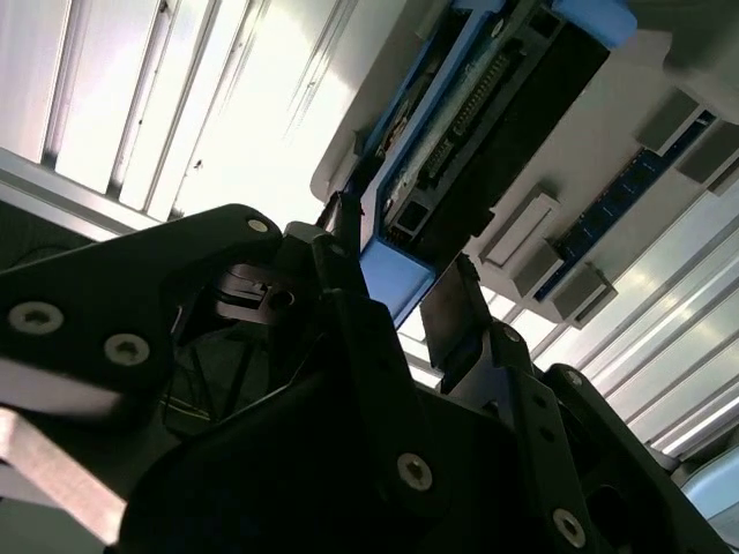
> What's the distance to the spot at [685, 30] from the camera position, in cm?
12.2 centimetres
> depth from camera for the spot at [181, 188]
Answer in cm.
28.9 centimetres
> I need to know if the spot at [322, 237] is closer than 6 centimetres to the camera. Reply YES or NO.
NO
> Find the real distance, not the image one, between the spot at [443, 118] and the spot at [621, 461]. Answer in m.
0.093 metres
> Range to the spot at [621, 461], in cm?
9.5 centimetres
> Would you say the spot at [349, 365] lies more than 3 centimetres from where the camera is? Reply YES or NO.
YES
